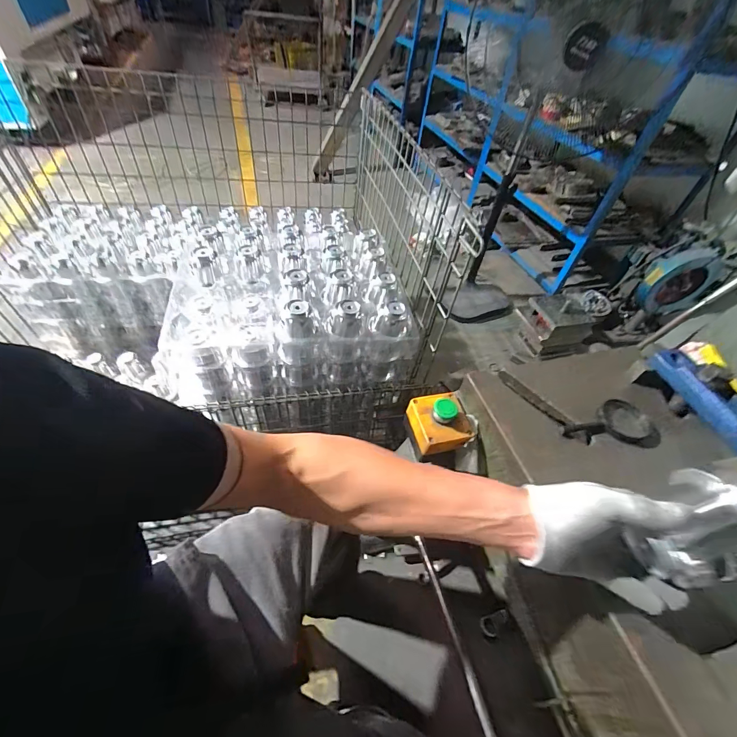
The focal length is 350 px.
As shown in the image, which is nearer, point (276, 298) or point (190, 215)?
point (276, 298)

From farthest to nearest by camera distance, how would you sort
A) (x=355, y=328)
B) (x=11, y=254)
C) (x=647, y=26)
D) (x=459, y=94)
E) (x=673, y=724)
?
(x=459, y=94) → (x=647, y=26) → (x=11, y=254) → (x=355, y=328) → (x=673, y=724)

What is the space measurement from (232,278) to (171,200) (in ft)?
2.492

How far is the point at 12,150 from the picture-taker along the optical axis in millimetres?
1133

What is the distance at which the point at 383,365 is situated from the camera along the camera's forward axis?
0.886 metres

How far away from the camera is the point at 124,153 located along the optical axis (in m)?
1.210

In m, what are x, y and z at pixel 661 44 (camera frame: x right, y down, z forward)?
(0.918, -1.014, 1.100)

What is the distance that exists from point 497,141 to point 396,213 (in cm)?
139.0

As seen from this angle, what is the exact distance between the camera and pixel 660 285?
4.660ft

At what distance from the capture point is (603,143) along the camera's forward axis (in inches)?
50.88

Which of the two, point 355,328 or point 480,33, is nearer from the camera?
point 355,328

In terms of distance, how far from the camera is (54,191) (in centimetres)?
121.0

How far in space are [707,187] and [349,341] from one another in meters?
1.721

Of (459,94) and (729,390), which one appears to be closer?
(729,390)

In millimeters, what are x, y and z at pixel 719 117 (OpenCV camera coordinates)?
(1257, -899, 1256)

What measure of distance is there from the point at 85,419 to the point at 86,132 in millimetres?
1534

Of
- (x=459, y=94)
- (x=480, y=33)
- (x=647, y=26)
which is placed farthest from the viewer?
(x=459, y=94)

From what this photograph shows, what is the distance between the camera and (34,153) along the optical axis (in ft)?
3.715

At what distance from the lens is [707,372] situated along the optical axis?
0.451 meters

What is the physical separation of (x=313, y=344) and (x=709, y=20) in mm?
1492

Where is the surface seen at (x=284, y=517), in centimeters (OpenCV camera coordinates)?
(-13.7, 24.3, 57.1)

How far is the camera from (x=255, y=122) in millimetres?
1185

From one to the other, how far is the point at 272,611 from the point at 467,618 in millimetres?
723
